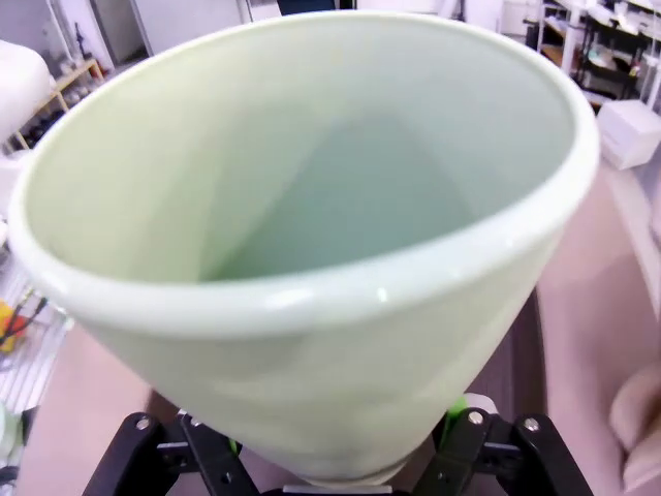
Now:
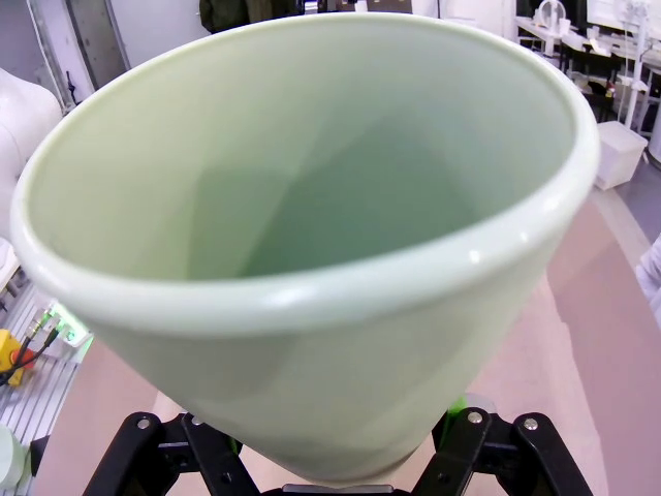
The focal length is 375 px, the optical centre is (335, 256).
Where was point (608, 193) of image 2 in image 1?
[624, 174]
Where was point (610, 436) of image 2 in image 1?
[602, 469]
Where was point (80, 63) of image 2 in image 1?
[88, 13]
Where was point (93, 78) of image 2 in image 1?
[102, 28]
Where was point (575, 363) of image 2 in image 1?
[577, 383]
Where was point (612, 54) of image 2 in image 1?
[639, 32]
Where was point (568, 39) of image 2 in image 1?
[595, 12]
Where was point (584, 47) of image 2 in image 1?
[610, 21]
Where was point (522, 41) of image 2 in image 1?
[546, 10]
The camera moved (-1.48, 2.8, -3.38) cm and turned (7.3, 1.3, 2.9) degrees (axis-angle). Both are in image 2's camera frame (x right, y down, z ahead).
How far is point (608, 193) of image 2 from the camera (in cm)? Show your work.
Same point in image 1: (624, 174)
Lens distortion: too large to triangulate
Estimated depth: about 171.8 cm
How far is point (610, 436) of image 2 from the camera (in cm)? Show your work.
Same point in image 1: (602, 469)
Lens distortion: too large to triangulate
Estimated depth: about 20.3 cm
